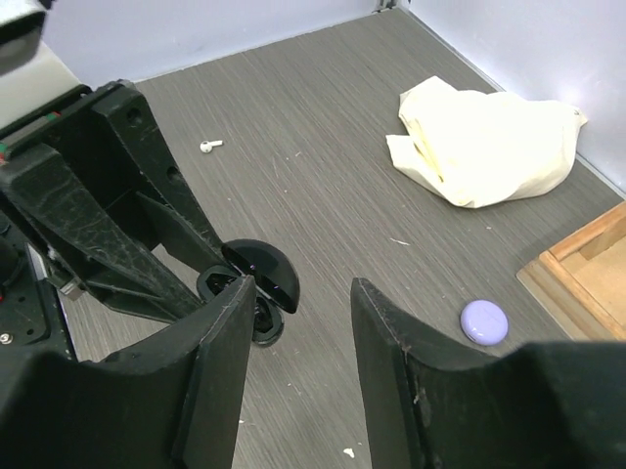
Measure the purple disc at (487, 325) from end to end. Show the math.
True size ≈ 4.8 cm
Edge pixels: (467, 305), (501, 339)
Size in pixels = √((501 - 467)² + (339 - 305)²) = 48 px
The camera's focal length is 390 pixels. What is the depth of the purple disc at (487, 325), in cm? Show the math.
Depth = focal length · true size / size in pixels = 390 · 4.8 / 48 = 39.0 cm
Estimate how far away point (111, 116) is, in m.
0.163
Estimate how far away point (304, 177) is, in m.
0.515
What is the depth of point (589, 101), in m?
0.553
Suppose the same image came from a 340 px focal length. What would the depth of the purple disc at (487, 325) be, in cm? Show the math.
Depth = focal length · true size / size in pixels = 340 · 4.8 / 48 = 34.0 cm
